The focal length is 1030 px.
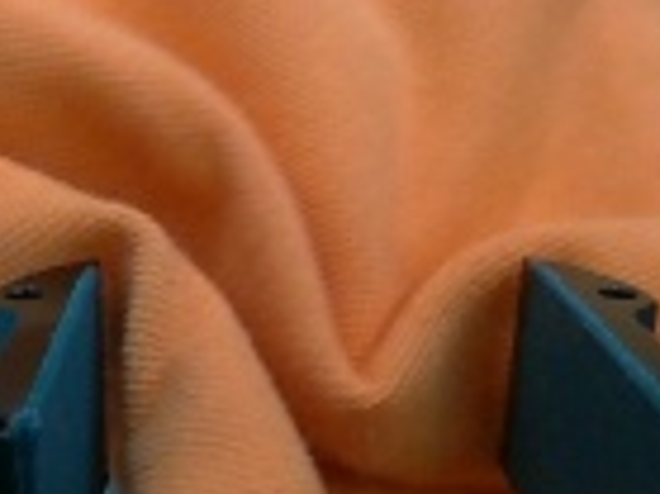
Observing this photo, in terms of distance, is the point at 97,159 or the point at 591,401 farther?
the point at 97,159

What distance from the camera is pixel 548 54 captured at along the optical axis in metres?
0.163

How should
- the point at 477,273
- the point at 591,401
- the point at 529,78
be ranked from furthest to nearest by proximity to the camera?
the point at 529,78 > the point at 477,273 > the point at 591,401

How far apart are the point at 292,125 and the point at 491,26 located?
0.156 ft

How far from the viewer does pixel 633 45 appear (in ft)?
0.560

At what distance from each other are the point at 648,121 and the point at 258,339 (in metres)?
0.080

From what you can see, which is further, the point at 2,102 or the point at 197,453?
the point at 2,102

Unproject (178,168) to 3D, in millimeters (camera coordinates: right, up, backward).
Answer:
(-17, 9, -113)

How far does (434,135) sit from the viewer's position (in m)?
0.144

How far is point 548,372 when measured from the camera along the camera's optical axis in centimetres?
9.8

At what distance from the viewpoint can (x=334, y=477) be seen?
4.16 inches

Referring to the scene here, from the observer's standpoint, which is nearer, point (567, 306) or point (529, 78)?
point (567, 306)

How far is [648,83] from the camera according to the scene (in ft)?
0.543

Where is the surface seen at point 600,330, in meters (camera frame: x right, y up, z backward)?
(0.023, -0.007, -0.091)

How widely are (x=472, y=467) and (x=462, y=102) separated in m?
0.062

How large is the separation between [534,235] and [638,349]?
3.1 cm

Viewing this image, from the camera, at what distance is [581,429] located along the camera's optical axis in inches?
3.58

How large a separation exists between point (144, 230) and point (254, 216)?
15 millimetres

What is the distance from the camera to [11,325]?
0.282ft

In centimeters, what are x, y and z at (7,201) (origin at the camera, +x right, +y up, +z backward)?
(-3.1, 0.4, -9.8)

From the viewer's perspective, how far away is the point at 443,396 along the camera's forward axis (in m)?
0.106

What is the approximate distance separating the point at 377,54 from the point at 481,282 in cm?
4.6

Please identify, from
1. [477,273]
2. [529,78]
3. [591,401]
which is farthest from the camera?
[529,78]
